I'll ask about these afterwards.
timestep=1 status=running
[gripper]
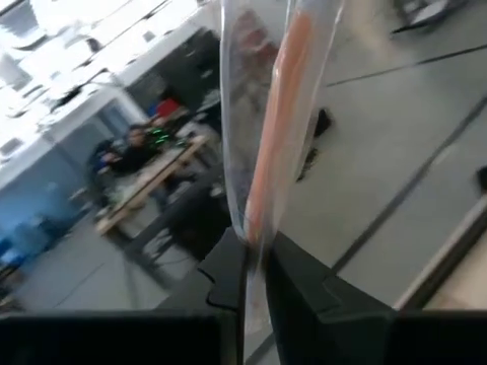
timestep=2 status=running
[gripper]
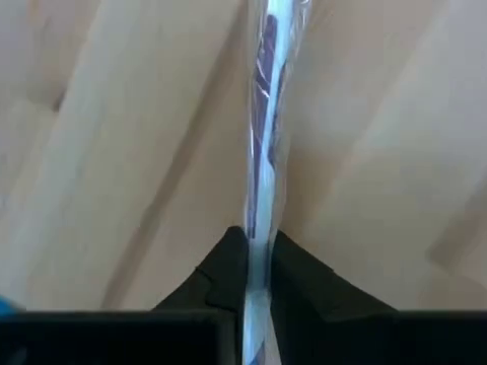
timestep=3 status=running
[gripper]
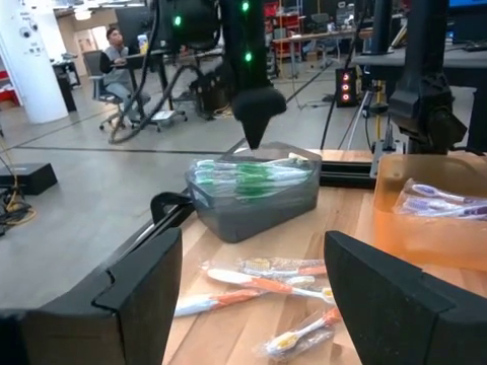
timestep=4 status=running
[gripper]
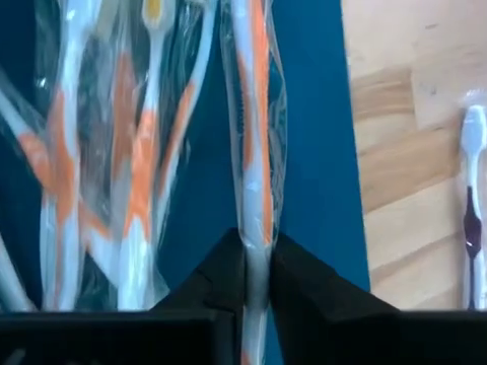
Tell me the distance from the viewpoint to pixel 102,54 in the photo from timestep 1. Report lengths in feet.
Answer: approx. 13 feet
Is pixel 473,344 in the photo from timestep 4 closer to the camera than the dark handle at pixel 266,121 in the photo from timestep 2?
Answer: yes
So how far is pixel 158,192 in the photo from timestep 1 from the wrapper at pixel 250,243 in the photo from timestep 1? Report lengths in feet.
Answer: approx. 10 feet
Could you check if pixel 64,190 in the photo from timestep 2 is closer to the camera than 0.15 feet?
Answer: no
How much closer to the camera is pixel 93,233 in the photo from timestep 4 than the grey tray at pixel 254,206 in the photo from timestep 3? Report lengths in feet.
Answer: 1 foot
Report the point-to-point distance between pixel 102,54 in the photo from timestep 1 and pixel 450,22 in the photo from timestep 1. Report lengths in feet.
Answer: approx. 13 feet
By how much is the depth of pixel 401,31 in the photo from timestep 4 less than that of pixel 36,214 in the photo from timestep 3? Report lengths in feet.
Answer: 8 feet
